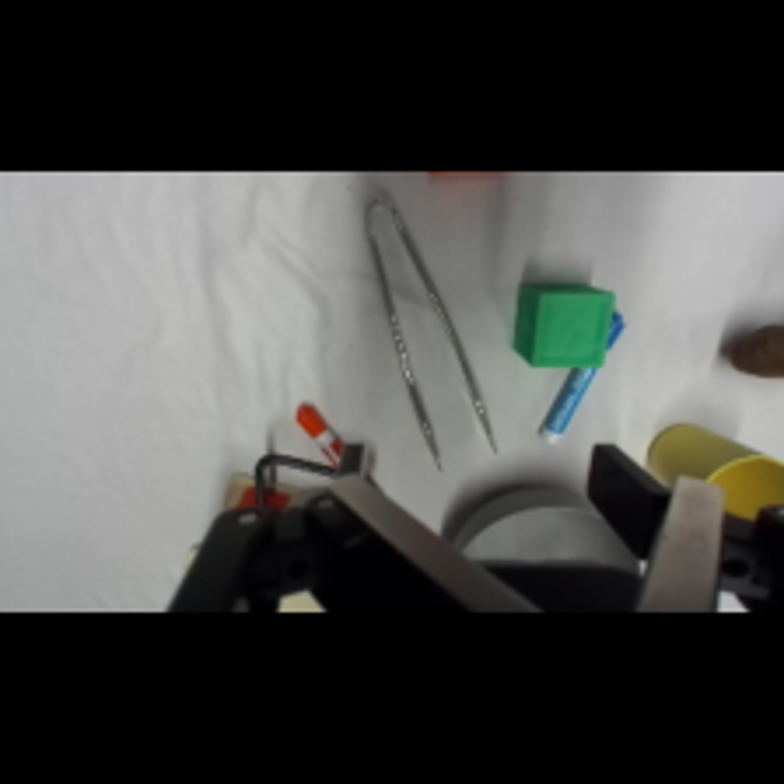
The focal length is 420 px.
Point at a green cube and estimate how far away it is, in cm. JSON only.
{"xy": [558, 323], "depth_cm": 31.3}
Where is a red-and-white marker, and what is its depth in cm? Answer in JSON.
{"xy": [313, 421], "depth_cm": 37.9}
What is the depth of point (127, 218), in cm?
32.9
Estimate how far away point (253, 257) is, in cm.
34.0
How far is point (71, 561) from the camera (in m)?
0.44
